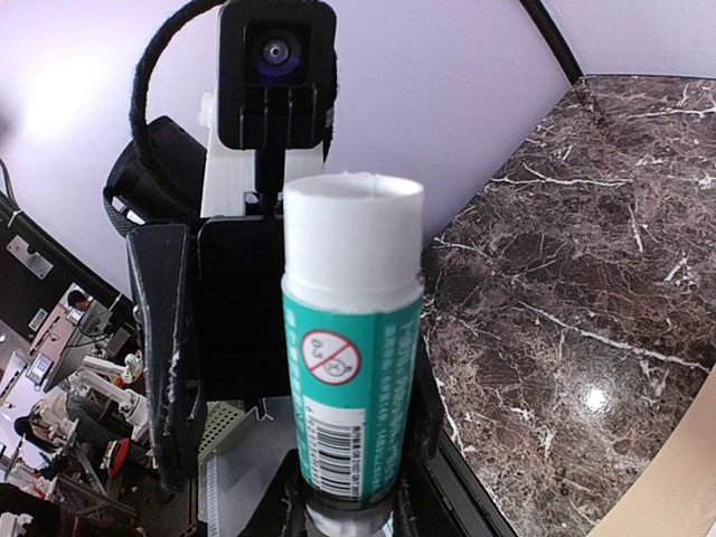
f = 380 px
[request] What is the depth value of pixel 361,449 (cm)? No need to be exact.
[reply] Approx. 7 cm.
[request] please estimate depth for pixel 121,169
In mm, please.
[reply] Approx. 174 mm.
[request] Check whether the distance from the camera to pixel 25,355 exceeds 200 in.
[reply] No.
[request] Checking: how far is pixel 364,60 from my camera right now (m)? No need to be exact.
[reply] Approx. 0.60 m.
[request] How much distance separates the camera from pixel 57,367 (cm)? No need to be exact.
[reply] Approx. 74 cm.
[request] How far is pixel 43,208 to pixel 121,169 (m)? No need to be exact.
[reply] Approx. 0.55 m.
